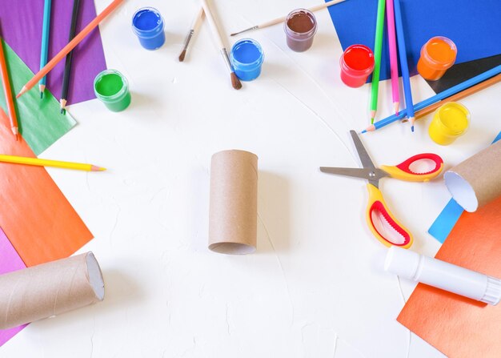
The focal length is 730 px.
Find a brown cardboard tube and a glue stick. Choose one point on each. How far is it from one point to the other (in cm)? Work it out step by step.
Brown cardboard tube: pixel (233, 203), depth: about 67.2 cm
Glue stick: pixel (443, 275), depth: about 67.1 cm
Offset in the image plane: about 20.5 cm
Depth offset = 67.2 - 67.1 = 0.1 cm
Straight-line distance = sqrt(offset in the image plane^2 + depth offset^2) = sqrt(20.5^2 + 0.1^2) = 20.5 cm
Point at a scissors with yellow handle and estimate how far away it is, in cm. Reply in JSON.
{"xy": [374, 187], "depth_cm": 70.9}
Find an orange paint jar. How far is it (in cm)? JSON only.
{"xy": [436, 58], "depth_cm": 74.7}
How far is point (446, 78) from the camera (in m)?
0.761
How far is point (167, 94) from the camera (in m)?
0.747
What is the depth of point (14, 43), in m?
0.762
